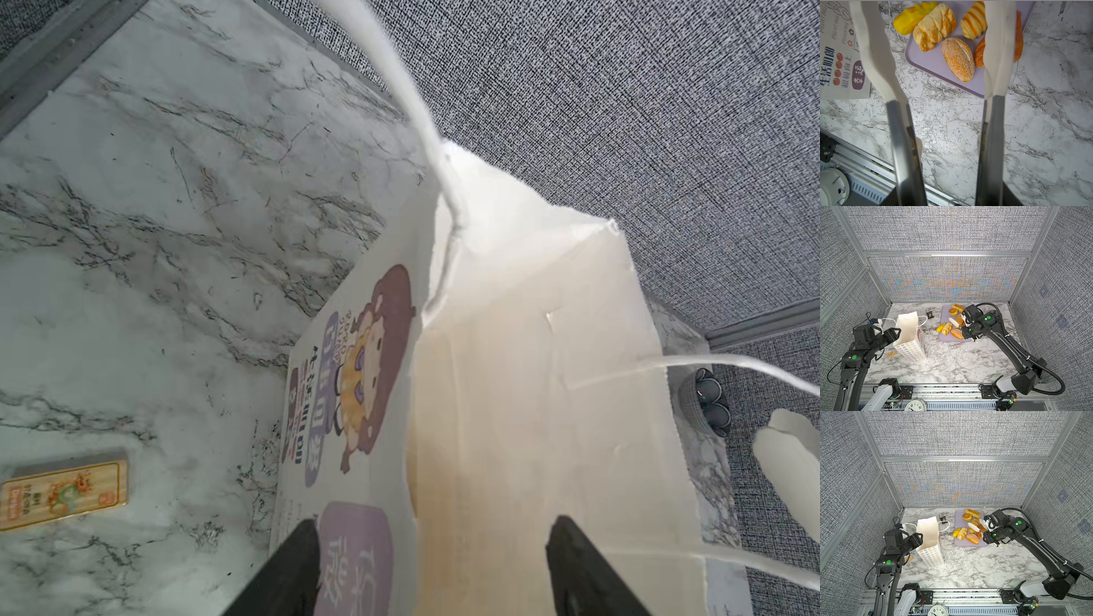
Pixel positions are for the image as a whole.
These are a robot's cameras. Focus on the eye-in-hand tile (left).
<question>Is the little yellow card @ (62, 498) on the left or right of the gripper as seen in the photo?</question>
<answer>My answer: left.</answer>
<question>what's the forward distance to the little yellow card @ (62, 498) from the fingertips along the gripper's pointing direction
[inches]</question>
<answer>Around 4.1 in forward.</answer>
